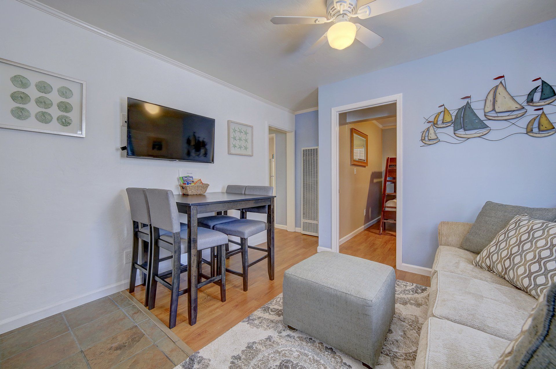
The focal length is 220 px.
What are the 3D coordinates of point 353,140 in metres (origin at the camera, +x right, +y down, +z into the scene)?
(1.38, -0.81, 4.01)

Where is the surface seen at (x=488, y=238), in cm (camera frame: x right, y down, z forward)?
(159, 41, 166)

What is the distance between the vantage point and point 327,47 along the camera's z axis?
220cm

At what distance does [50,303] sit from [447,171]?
149 inches

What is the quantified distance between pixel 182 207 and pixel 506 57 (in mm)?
3224

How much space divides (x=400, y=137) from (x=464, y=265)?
154cm

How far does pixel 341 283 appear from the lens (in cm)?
130

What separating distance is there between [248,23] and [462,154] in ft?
7.91

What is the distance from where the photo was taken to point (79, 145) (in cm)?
183

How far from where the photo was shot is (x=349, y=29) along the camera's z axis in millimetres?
1481

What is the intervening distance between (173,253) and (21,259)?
112 cm

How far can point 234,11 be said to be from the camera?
1727 millimetres

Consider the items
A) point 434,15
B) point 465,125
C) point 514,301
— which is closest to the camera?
point 514,301

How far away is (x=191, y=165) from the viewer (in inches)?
104

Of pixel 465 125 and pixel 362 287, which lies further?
pixel 465 125

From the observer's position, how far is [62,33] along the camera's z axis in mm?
1757

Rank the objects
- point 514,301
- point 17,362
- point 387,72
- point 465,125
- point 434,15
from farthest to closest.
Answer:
1. point 387,72
2. point 465,125
3. point 434,15
4. point 17,362
5. point 514,301

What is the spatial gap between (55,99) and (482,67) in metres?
3.80

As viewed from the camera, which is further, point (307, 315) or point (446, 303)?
point (307, 315)

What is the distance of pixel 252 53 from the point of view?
7.58ft

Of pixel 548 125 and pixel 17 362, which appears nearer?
pixel 17 362

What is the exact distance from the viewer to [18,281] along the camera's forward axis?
1592 mm

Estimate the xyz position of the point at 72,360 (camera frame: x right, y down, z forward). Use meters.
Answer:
(-1.22, 1.05, 1.31)
